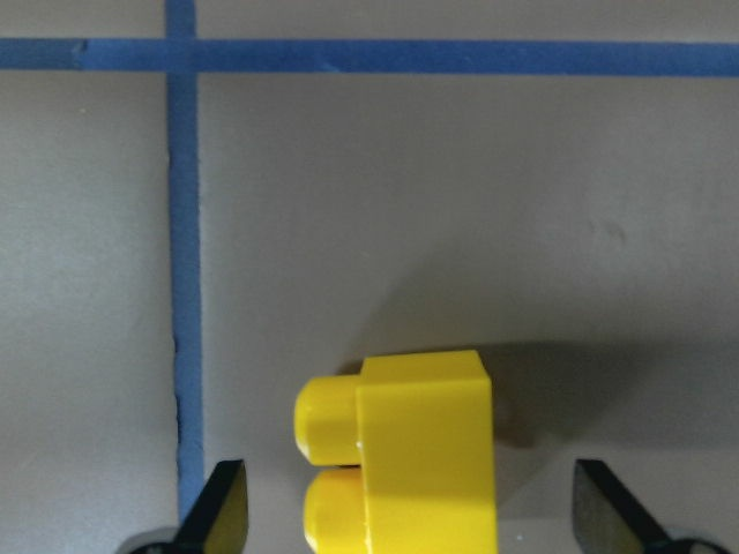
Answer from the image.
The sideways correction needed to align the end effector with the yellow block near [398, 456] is 0.5 cm to the left.
